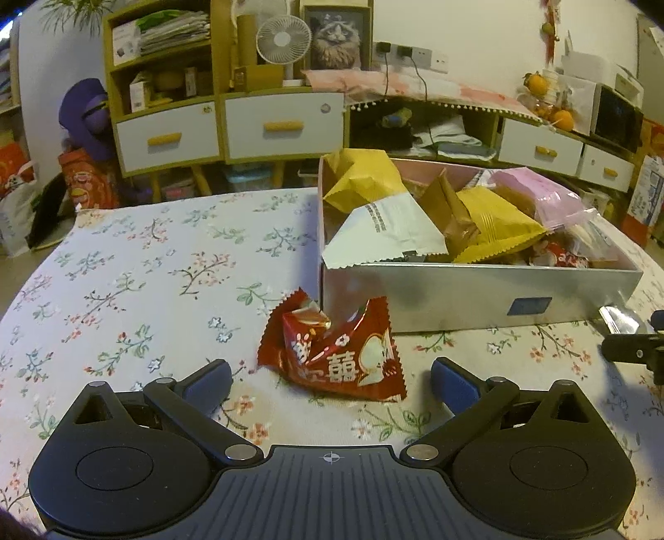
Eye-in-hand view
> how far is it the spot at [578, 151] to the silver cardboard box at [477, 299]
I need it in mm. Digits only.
1318
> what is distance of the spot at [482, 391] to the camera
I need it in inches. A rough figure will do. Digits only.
4
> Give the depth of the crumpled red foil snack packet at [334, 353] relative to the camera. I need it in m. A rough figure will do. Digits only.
0.12
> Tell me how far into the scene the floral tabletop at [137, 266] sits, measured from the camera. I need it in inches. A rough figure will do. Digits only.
9
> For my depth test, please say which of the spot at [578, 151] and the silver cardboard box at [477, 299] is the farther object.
spot at [578, 151]
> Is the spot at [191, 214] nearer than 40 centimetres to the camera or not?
yes
